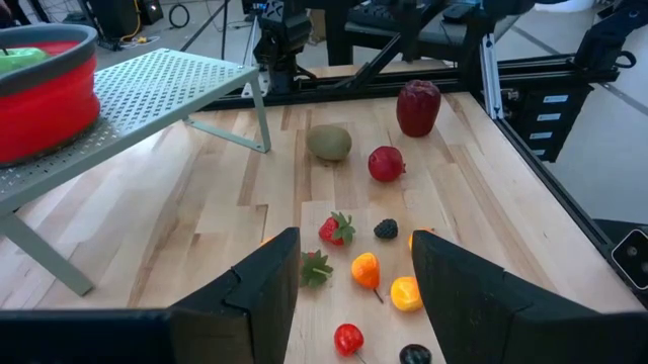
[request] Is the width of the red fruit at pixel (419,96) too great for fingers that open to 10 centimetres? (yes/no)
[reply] no
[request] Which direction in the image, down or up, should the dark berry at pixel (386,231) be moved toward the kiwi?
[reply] up
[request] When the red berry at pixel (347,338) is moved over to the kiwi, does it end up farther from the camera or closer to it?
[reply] farther
